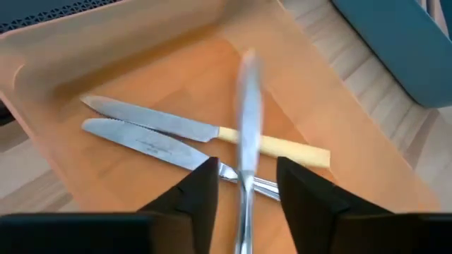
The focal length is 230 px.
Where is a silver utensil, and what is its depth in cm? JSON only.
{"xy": [250, 122], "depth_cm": 19.2}
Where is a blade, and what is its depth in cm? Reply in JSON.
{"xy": [164, 122], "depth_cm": 18.1}
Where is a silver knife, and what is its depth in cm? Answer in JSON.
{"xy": [137, 137], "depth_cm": 16.8}
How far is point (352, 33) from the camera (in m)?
0.316
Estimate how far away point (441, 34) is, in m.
0.247
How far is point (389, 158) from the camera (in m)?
0.183
